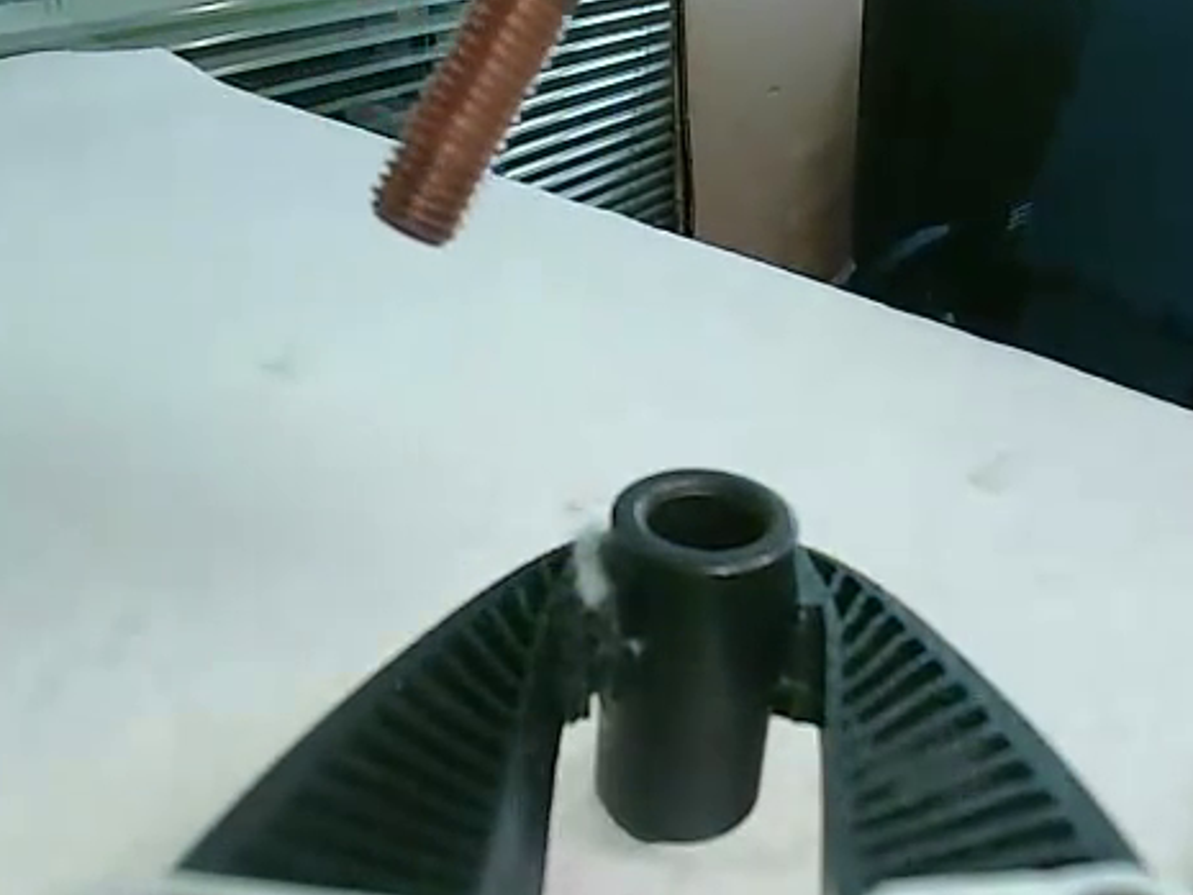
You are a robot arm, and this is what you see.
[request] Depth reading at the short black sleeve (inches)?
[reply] approx. 4.6 inches
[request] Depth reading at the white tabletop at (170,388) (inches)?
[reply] approx. 15.9 inches
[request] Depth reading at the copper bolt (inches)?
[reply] approx. 4.2 inches
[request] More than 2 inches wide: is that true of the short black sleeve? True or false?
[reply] false
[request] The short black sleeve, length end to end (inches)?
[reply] approx. 1.6 inches
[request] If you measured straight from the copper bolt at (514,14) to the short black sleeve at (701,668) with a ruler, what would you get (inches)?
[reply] approx. 2.6 inches
